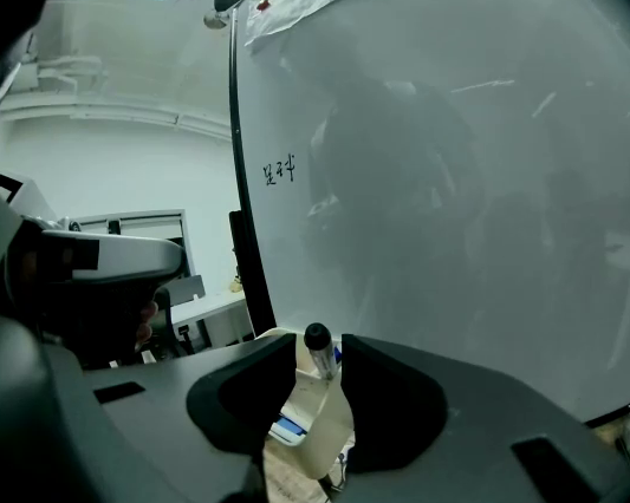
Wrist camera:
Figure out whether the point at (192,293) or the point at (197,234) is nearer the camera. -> The point at (192,293)
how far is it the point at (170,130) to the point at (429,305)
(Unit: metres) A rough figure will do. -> Approximately 3.0 meters
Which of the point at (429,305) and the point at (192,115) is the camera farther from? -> The point at (192,115)
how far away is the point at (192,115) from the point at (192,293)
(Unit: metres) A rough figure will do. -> Approximately 2.2 meters
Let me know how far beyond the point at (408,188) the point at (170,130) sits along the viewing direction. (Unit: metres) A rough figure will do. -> Approximately 1.6 meters
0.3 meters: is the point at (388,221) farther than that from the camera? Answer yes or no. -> No
